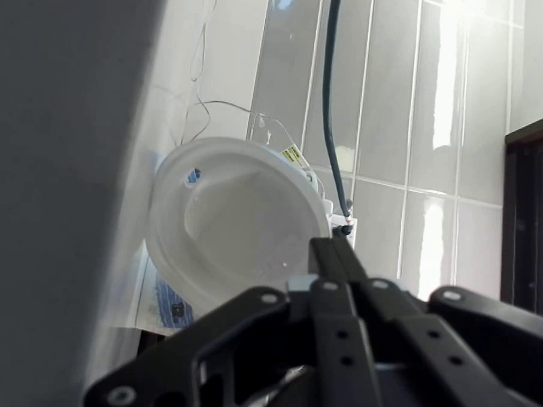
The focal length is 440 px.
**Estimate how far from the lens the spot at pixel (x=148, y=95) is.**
10.9 centimeters

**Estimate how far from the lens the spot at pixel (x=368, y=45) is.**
82.8 centimeters

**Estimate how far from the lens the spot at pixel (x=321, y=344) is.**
9.4 centimeters

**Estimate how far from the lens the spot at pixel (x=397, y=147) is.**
81.4 centimeters

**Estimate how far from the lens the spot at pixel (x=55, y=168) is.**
9.6 centimeters

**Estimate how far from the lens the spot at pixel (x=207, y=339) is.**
10.1 centimeters

